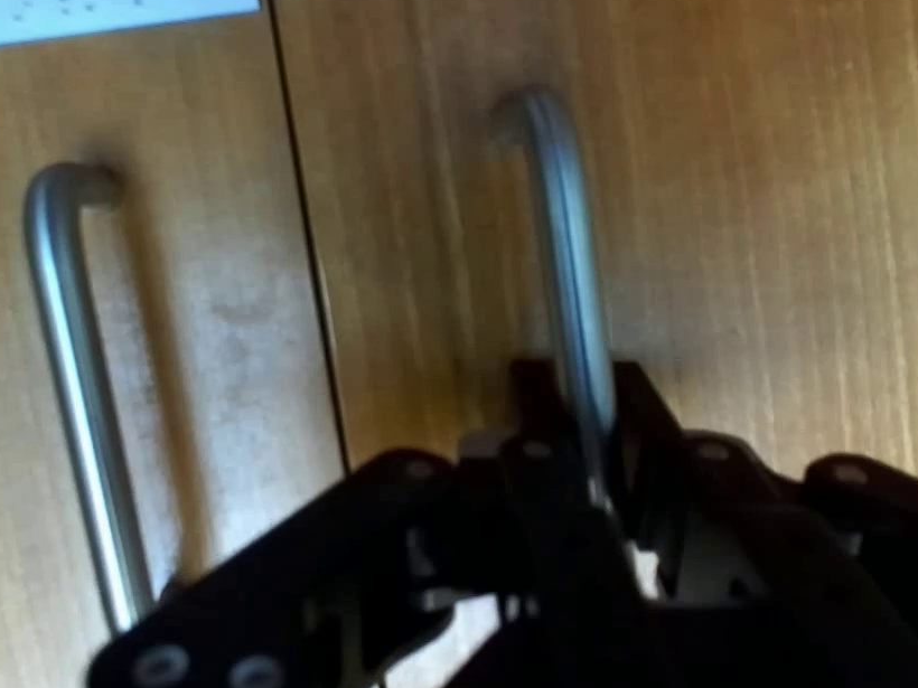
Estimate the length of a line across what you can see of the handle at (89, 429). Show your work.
Physical size ≈ 8.8 cm
Endpoints: (67, 164), (106, 620)
Size in the image = sqrt((106 - 67)^2 + (620 - 164)^2) = 458 px
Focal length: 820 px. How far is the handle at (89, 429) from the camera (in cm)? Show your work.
Depth = focal length * physical size / size in the image = 820 * 8.8 / 458 = 15.8 cm
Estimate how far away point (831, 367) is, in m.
0.18
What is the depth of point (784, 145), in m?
0.18
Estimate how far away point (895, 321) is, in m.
0.18
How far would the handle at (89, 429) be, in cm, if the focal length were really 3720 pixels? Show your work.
Depth = focal length * physical size / size in the image = 3720 * 8.8 / 458 = 71.5 cm
